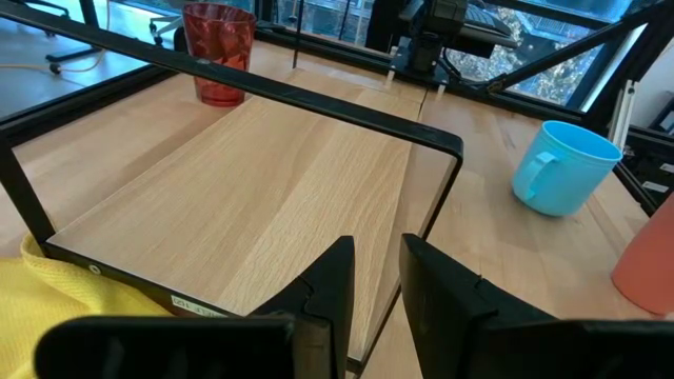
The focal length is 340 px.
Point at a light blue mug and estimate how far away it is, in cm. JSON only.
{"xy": [572, 157], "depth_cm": 36.2}
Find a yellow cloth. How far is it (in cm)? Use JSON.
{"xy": [53, 293], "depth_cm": 20.1}
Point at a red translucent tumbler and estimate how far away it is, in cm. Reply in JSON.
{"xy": [218, 24], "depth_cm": 41.3}
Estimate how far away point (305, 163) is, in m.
0.32
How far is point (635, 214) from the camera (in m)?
0.45
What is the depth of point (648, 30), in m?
0.56
